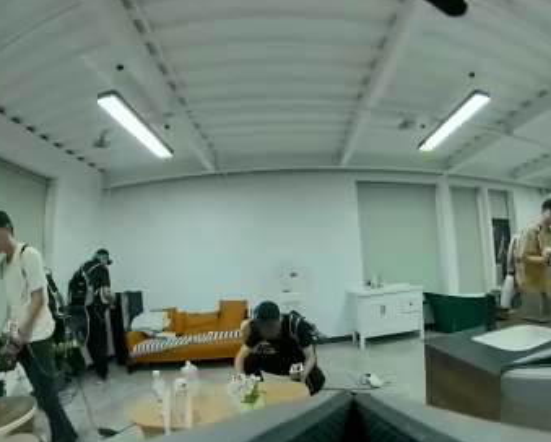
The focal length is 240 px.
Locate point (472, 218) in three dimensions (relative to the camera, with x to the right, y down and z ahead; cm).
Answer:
(348.2, -20.5, 355.4)

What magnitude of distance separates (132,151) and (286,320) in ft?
10.331

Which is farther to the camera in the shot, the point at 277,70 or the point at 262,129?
the point at 262,129

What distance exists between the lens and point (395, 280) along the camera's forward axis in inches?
134.67

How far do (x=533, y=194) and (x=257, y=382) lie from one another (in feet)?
19.653

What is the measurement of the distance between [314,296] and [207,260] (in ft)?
5.307

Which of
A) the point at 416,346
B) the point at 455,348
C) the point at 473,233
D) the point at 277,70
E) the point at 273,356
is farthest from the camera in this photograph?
the point at 473,233

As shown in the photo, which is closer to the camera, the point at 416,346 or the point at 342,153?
the point at 416,346

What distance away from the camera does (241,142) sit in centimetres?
335.7

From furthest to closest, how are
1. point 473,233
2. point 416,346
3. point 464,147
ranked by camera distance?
point 473,233
point 464,147
point 416,346

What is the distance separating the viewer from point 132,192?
3.888 metres

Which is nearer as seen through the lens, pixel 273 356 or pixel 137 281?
pixel 273 356

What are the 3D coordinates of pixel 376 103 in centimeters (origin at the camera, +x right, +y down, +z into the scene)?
(89.9, -118.1, 220.9)

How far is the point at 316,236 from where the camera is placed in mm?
3536

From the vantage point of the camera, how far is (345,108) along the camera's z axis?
252.3cm

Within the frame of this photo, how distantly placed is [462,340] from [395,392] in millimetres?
1241

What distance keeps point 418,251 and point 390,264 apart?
1.833 feet

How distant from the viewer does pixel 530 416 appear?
1.165ft

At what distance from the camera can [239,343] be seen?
8.987ft

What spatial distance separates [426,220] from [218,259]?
335.8 cm

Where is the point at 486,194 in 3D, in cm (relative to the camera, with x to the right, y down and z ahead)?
(379.3, -70.4, 351.7)

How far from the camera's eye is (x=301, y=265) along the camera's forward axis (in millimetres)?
3457

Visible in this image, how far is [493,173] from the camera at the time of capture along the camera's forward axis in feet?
11.089
